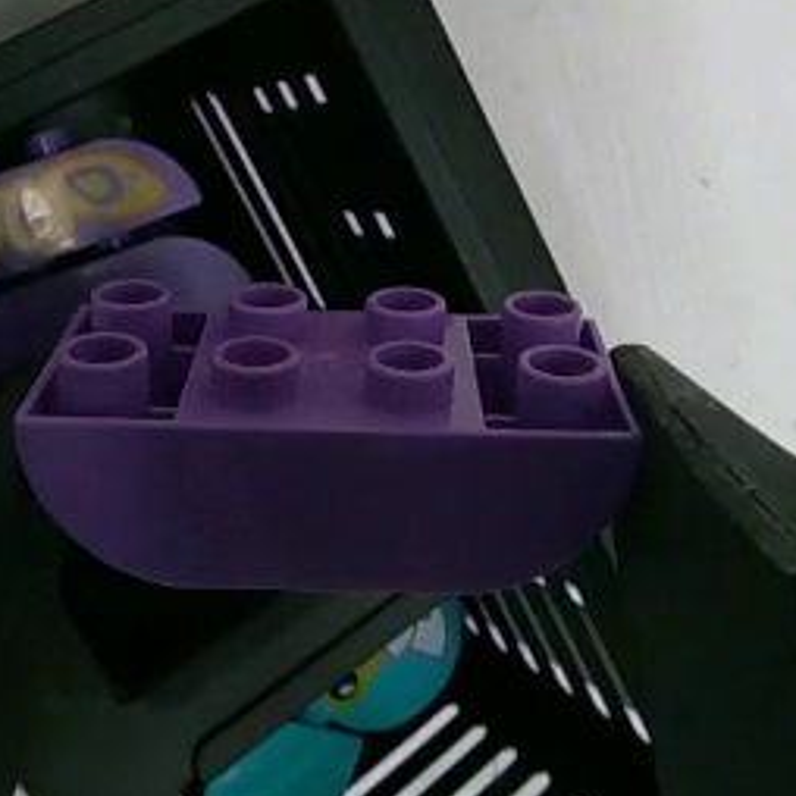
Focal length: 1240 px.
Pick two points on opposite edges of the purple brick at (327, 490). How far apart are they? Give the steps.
Physical size ≈ 3.1 cm
Endpoints: (325, 590), (332, 312)
Apparent size = √((332 − 325)² + (590 − 312)²) = 278 px
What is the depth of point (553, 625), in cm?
24.3
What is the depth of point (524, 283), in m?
0.195
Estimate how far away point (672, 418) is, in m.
0.118
